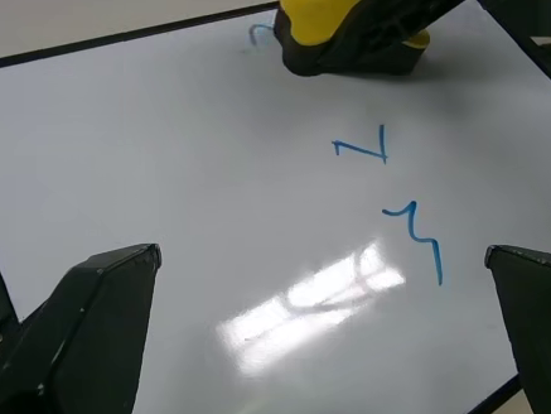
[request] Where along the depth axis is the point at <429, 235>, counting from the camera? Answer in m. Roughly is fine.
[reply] approximately 0.20 m
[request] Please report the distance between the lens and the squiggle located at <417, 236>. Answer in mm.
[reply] approximately 194 mm
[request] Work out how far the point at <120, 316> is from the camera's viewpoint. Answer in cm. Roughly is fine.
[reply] approximately 8 cm
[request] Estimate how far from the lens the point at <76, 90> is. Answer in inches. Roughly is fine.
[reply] approximately 8 in
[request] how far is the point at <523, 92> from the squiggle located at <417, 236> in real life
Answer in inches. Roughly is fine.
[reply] approximately 5 in
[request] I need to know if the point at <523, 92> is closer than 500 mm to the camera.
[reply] yes
